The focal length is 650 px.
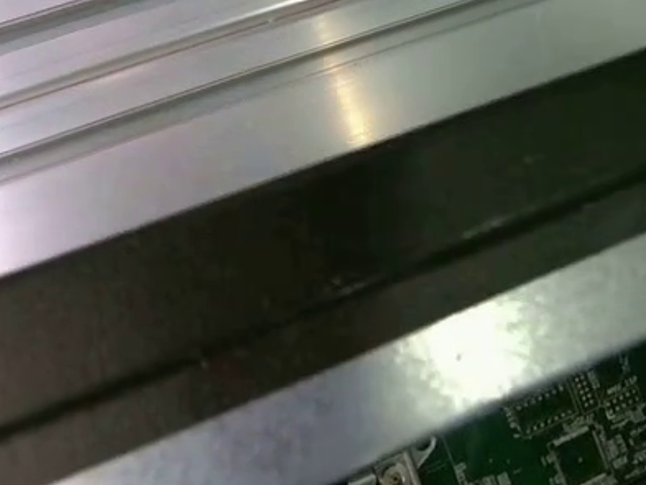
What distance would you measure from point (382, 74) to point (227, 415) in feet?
0.645

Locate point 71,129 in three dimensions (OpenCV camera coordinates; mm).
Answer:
(-79, -36, 199)

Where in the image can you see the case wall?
(240, 255)

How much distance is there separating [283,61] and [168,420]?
19.1 cm

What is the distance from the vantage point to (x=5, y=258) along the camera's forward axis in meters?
0.190

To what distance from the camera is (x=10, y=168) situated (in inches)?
7.60

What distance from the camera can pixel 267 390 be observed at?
0.130 feet

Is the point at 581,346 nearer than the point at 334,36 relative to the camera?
Yes

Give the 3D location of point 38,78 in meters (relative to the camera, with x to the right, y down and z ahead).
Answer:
(-0.091, -0.052, 0.198)

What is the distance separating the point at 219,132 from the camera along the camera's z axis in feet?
0.682

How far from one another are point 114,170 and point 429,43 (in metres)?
0.116

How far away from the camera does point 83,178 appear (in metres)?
0.197

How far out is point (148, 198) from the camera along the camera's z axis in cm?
20.0

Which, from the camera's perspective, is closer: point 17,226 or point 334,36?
point 17,226

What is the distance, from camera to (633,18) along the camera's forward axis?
0.245 meters

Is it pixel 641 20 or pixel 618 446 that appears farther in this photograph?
pixel 641 20

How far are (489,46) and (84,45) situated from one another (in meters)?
0.138

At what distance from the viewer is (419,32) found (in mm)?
227
